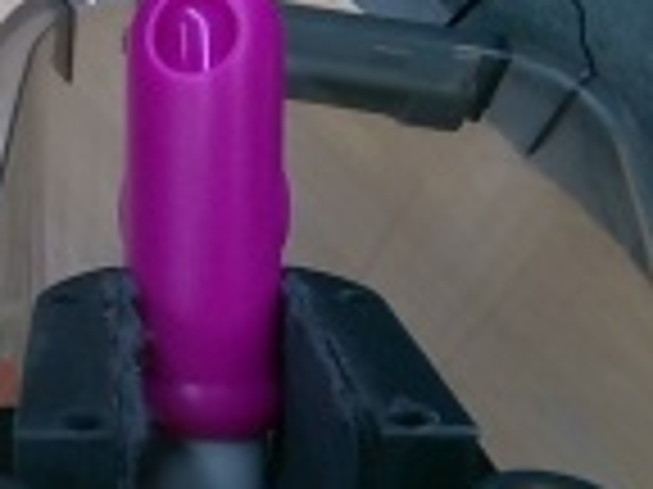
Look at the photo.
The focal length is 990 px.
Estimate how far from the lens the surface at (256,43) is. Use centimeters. 10 cm
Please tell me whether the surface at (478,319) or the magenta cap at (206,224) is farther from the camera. the surface at (478,319)
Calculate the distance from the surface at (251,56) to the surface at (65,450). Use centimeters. 5 cm
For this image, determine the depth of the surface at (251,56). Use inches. 4 in
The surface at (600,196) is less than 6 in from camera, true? no
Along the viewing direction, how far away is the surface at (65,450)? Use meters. 0.07 m
